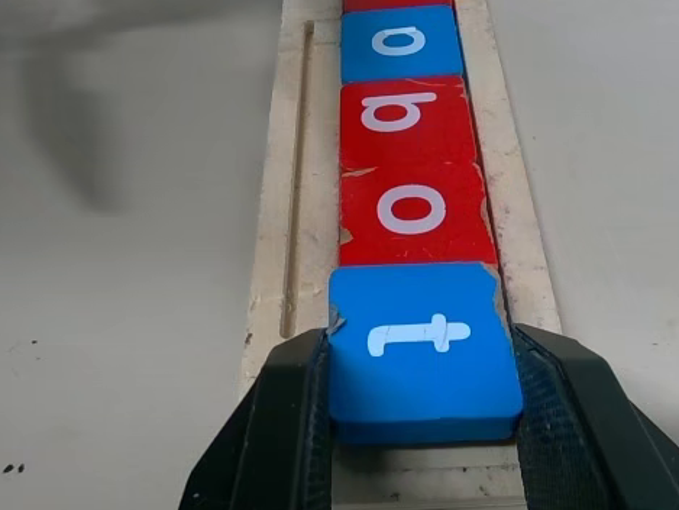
range to the wooden tray at 314,251: 12.1 cm
pixel 398,107 depth estimate: 13.8 cm
viewer distance to pixel 352,271: 10.2 cm
